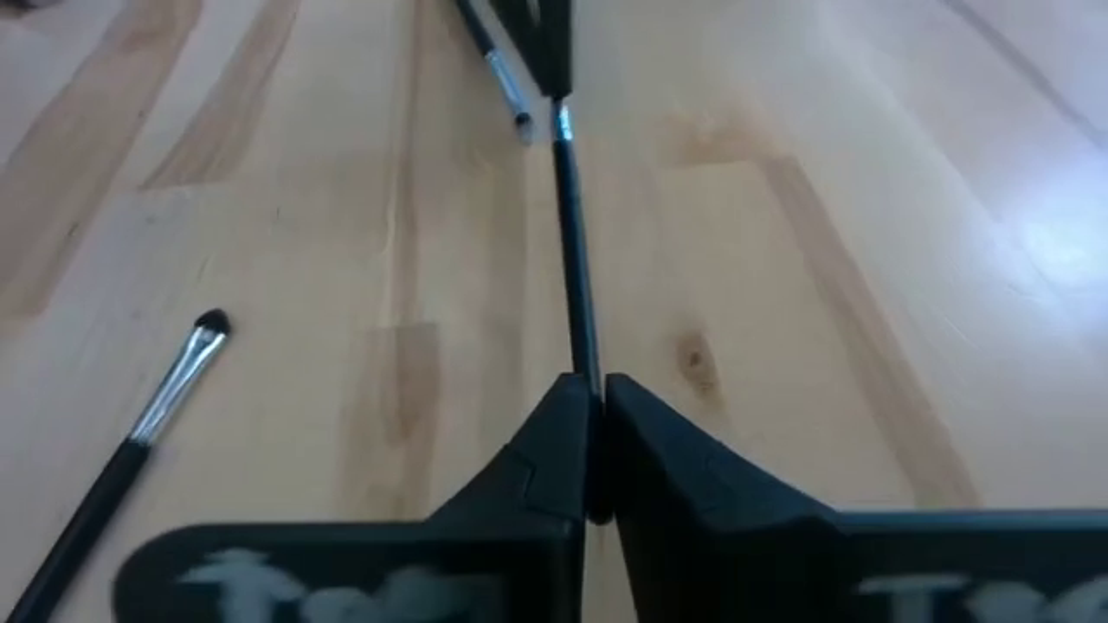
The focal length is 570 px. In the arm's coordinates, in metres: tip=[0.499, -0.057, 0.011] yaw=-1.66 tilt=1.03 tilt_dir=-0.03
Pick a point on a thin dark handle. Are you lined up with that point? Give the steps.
Thin dark handle: pixel (109, 490)
Spot straight below the gripper: (606, 442)
Gap right in the image: about -0.106 m
Gap up in the image: about -0.011 m
Image right, in the arm's axes = (cos(yaw), sin(yaw)) = (cos(-1.66), sin(-1.66)) = (-0.089, -0.996)
Image up, in the arm's axes = (-sin(yaw), cos(yaw)) = (0.996, -0.089)
Move = gap right * image right + gap up * image up = -0.106 * (-0.089, -0.996) + (-0.011) * (0.996, -0.089) = (-0.002, 0.107) m
Goal = tip + move = (0.499, -0.057) + (-0.002, 0.107) = (0.497, 0.050) m
Length of the move = sqrt((-0.002)^2 + 0.107^2) = 0.107 m
Lined up (within 0.02 m)? 0.107 >= 0.02, so no
